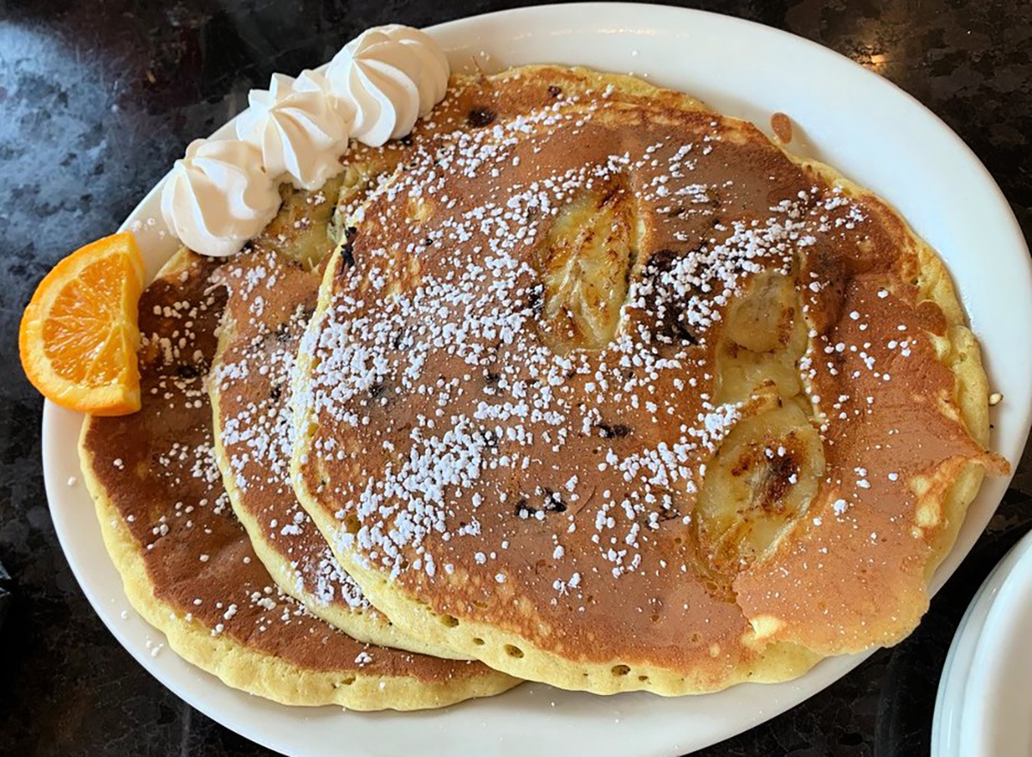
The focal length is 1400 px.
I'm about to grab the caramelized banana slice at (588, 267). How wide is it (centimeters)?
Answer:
2.4
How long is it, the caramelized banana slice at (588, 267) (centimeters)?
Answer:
4.7
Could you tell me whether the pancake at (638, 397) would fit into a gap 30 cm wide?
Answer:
Yep
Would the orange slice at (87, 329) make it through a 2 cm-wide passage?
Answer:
Nope
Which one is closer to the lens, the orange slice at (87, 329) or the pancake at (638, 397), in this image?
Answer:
pancake
